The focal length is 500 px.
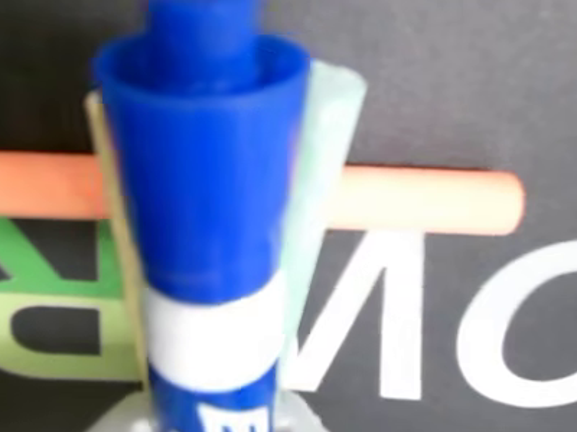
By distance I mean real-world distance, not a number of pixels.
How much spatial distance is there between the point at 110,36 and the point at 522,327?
8.3cm

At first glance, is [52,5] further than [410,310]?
No

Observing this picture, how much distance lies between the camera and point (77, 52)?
61 mm

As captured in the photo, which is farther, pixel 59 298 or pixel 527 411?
pixel 527 411

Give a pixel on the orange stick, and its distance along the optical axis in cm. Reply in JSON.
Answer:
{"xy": [416, 200], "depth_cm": 6.9}

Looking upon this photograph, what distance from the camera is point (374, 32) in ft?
0.211

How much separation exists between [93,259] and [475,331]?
0.067 m

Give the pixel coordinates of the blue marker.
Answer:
(205,246)

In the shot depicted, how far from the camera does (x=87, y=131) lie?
0.066 m

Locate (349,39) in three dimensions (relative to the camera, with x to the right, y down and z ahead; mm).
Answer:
(8, -23, 64)

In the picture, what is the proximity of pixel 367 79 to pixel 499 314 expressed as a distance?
50 millimetres

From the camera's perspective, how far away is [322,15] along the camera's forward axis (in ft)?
0.204

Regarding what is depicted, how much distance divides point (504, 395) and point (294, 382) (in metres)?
0.041

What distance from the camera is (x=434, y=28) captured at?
65mm

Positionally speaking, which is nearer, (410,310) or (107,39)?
(107,39)

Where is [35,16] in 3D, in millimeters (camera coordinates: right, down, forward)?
(-31, -25, 58)

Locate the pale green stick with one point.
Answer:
(325,136)

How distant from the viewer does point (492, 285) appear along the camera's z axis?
0.089 m

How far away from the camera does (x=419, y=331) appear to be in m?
0.092

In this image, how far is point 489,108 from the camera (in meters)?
0.072
